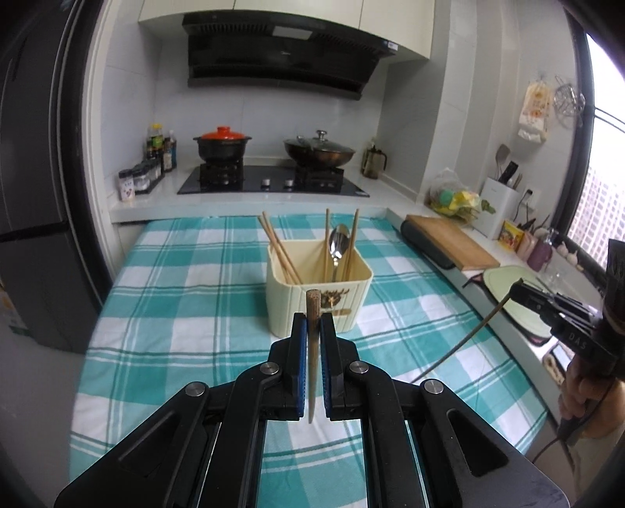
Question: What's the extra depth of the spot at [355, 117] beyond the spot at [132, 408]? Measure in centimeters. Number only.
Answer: 94.9

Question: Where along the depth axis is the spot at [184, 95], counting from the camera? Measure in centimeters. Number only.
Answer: 87.0

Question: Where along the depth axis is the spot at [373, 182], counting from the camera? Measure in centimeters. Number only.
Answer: 117.9

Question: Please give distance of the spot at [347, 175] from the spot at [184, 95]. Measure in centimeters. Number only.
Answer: 95.2

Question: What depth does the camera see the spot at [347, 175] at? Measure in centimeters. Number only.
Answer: 120.0

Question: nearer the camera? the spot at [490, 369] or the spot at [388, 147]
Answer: spot at [490, 369]

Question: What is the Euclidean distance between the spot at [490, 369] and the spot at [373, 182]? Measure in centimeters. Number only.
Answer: 103.4

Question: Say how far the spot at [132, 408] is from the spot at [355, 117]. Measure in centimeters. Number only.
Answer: 147.2

